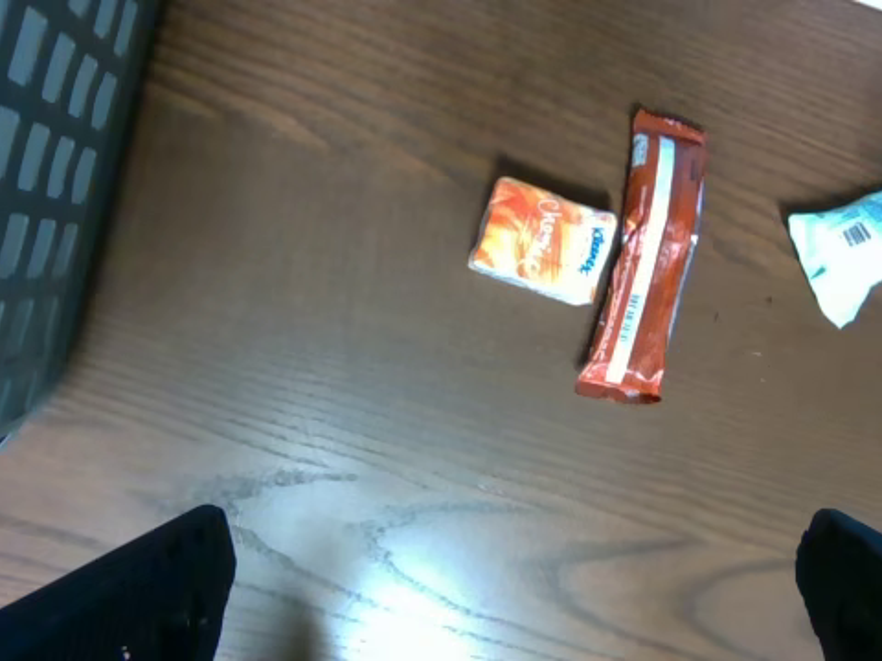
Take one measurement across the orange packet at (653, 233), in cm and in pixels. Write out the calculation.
True span ≈ 17.2 cm
Opposite edges: (617, 400), (678, 122)
Apparent span = sqrt((678 - 617)^2 + (400 - 122)^2) = 285 px
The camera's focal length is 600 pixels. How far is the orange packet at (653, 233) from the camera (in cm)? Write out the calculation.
Depth = focal length * true span / apparent span = 600 * 17.2 / 285 = 36.2 cm
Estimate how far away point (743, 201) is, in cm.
38.0
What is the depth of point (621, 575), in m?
0.38
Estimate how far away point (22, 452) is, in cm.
33.1
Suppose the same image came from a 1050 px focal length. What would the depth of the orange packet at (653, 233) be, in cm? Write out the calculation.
Depth = focal length * true span / apparent span = 1050 * 17.2 / 285 = 63.4 cm
